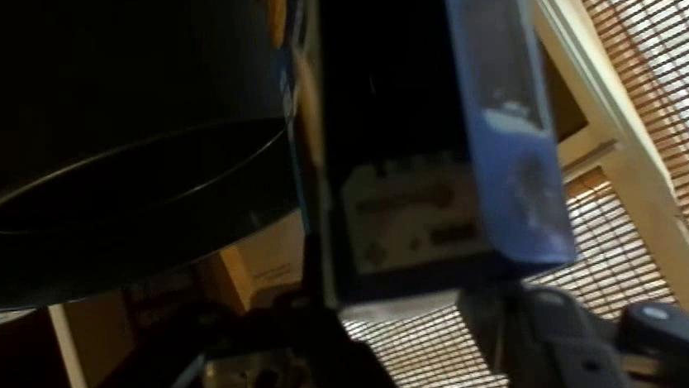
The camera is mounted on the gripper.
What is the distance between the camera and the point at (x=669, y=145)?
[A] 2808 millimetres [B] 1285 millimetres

B

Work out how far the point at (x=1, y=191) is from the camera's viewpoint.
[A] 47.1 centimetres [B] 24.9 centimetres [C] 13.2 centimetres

B

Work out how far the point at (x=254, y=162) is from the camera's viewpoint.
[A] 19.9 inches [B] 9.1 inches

A

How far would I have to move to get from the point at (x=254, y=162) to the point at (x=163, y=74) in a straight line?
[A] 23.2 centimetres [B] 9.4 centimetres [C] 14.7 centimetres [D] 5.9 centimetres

A

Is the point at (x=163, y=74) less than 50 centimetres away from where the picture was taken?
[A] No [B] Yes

B

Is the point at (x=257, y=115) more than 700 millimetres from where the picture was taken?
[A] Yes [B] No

B

